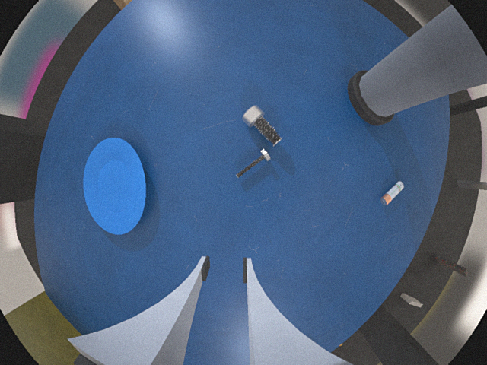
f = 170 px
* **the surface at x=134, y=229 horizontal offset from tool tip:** Left: 6.0 in.
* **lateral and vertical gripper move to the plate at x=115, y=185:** Left: 7.1 in, up: 1.6 in.
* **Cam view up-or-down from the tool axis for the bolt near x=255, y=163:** Up.
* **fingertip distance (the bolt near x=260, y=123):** 5.7 in.
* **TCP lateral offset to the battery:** Right: 9.4 in.
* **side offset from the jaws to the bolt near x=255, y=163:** Right: 1.1 in.
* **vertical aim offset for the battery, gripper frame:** Up: 1.2 in.
